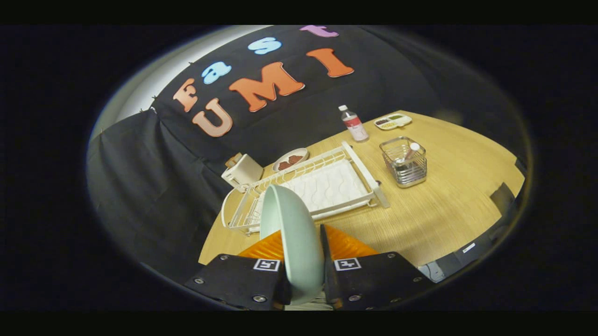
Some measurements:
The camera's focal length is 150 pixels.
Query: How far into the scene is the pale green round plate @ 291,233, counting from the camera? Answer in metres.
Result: Somewhere near 0.095 m.
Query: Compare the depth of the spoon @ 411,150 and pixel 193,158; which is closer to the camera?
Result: The spoon @ 411,150 is closer to the camera.
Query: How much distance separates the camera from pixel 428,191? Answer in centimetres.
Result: Around 23.8 cm.
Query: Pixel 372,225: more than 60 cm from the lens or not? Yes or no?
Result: no
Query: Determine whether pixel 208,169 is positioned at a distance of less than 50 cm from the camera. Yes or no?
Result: no
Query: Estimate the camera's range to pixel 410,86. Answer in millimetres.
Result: 526 mm.
